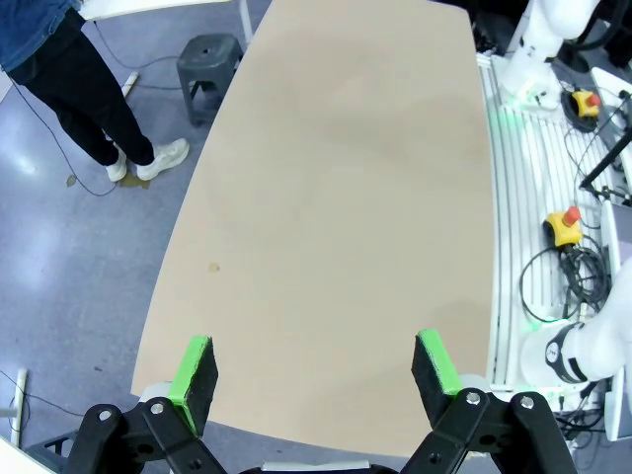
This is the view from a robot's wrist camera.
Question: How far from the camera would you say point (601, 414) is?
Answer: 60.2 cm

Question: Distance, point (158, 334) to point (429, 93)?
Answer: 76.1 cm

Question: How far off is point (158, 334) from whoever took this picture?
Answer: 57.7 cm

